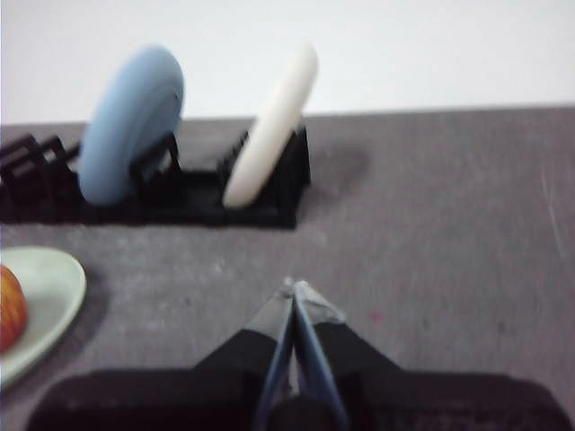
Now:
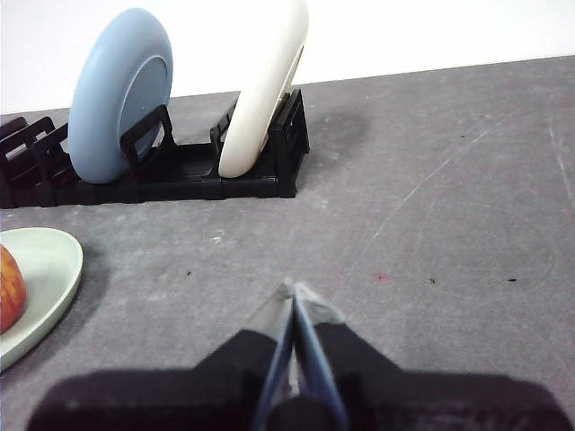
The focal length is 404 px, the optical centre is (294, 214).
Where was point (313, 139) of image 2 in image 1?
[314, 173]
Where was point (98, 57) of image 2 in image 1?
[115, 89]
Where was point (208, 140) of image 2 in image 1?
[214, 169]
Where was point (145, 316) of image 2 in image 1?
[143, 344]
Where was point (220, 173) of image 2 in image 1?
[225, 206]
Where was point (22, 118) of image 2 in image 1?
[30, 134]
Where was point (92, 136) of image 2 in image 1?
[102, 162]
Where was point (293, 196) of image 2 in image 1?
[293, 229]
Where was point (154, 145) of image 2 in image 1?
[160, 171]
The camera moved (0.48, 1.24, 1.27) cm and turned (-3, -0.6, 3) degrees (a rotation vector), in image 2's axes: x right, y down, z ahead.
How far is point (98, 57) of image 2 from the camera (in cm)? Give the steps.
Match in image 1: (115, 89)
Lens distortion: small
Corrected for the turn = (115, 89) rotated by (3, 0.6, -3) degrees = (110, 76)
Disparity in y = 76 - 57 = 19 px
Pixels from centre = 76 - 214 = -138 px
Depth = (focal length × move down - pixels from centre × move ahead) / disparity = (404 × 1.24 - (-138) × 1.27) / 19 = (500.96 - (-175.26)) / 19 = 676.22 / 19 = 35.6 cm
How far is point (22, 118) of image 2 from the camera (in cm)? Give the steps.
Match in image 1: (30, 134)
Lens distortion: small
Corrected for the turn = (30, 134) rotated by (3, 0.6, -3) degrees = (29, 126)
Disparity in y = 126 - 118 = 8 px, too small to triangulate
Estimated depth ≈ 53.8 cm
